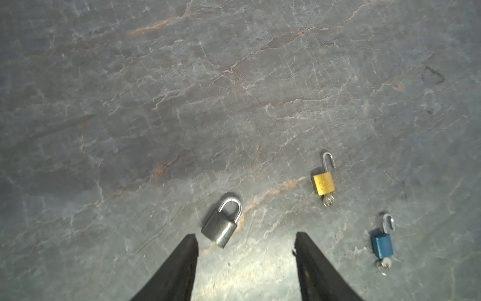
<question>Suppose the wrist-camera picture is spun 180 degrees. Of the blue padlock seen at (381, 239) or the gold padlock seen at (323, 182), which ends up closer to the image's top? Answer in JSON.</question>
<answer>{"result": "the blue padlock"}</answer>
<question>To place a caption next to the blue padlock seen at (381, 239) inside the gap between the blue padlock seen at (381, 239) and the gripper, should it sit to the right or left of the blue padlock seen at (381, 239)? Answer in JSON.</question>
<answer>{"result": "left"}</answer>
